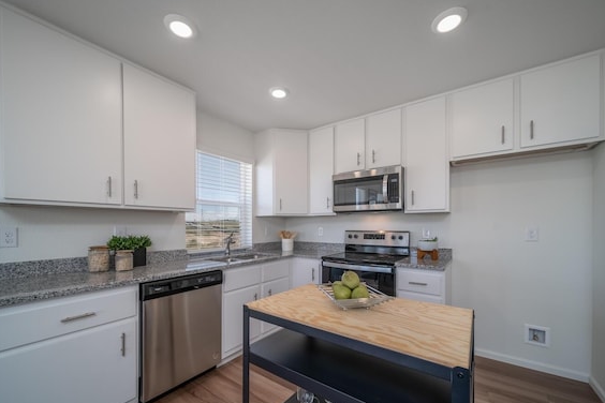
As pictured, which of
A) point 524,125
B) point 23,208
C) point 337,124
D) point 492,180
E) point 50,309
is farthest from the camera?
point 337,124

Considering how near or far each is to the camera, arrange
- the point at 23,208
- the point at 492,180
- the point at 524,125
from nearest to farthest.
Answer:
the point at 23,208 < the point at 524,125 < the point at 492,180

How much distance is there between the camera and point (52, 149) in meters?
1.62

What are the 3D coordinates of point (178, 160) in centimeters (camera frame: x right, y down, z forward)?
(-109, -36, 227)

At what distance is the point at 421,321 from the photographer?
3.29 feet

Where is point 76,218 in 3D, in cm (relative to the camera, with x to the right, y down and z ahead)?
(-171, 13, 195)

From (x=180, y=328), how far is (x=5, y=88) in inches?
72.2

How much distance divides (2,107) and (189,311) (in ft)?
5.54

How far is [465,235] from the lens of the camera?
2556 mm

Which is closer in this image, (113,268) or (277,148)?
(113,268)

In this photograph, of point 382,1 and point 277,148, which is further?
point 277,148

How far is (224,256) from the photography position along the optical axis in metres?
2.94

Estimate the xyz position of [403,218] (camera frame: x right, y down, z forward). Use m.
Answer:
(1.17, 0.20, 2.91)

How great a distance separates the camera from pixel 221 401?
181cm

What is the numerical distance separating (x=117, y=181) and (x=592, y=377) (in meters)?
4.00

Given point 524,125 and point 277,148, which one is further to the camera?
point 277,148

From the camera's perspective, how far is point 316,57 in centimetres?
193

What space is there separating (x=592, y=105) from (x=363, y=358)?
2431 millimetres

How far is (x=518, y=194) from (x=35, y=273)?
12.8ft

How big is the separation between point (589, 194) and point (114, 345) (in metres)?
3.73

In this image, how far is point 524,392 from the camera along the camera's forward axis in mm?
1879

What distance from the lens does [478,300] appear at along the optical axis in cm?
244

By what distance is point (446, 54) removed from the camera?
74.4 inches
